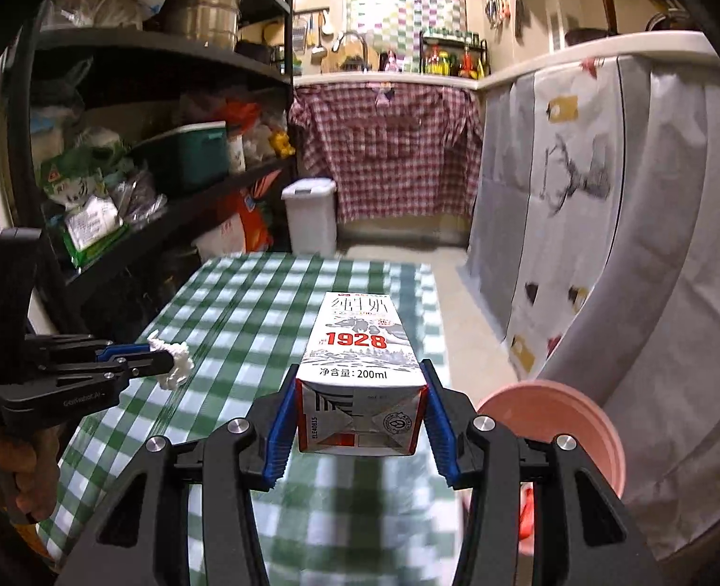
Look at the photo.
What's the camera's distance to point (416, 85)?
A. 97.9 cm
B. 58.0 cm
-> A. 97.9 cm
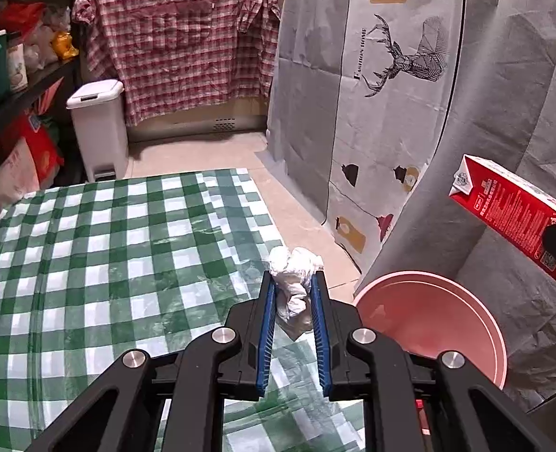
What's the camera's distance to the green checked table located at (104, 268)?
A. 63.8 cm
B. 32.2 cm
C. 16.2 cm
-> B. 32.2 cm
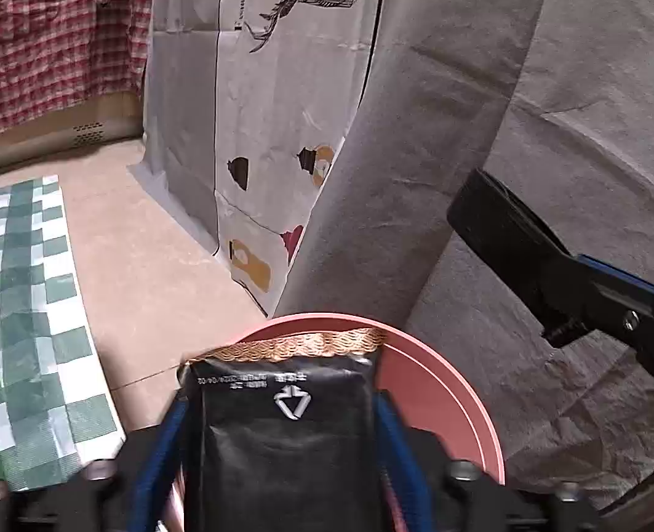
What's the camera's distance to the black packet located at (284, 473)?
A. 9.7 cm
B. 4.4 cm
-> A. 9.7 cm
